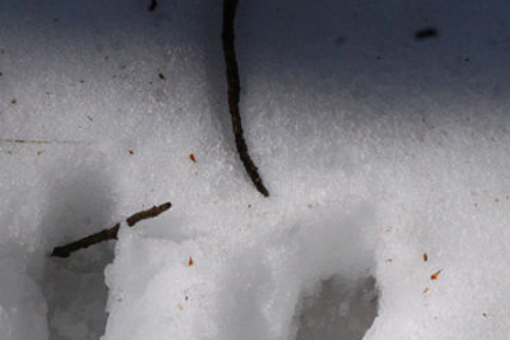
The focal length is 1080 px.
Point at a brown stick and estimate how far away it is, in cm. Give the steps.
Pixel: (107, 232)
Opposite edges: (50, 255), (170, 204)
Size in pixels = √((170 − 50)² + (255 − 204)²) = 130 px
Physical size ≈ 4.3 cm
Distance from the camera = focal length × physical size ÷ size in pixels = 1080 × 4.3 ÷ 130 = 35.7 cm
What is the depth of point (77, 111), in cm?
35.8
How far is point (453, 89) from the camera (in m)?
0.361
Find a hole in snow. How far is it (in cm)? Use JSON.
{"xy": [325, 339], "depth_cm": 36.2}
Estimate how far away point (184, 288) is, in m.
0.351
